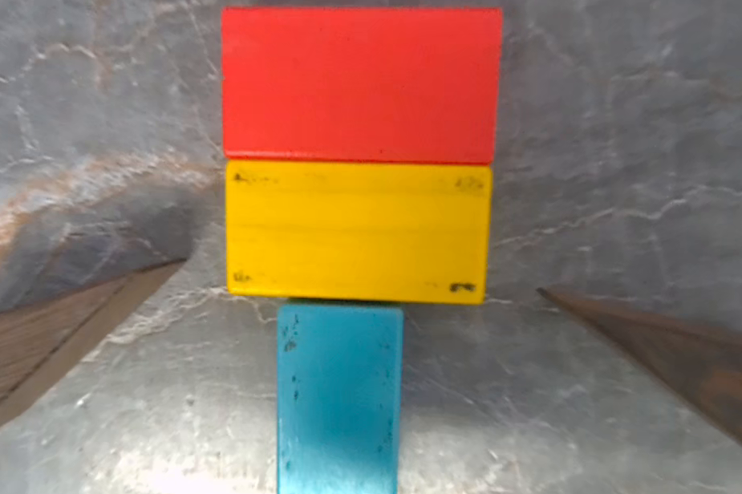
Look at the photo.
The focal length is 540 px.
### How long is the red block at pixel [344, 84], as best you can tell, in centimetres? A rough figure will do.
6

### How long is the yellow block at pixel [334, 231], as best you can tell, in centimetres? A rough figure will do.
6

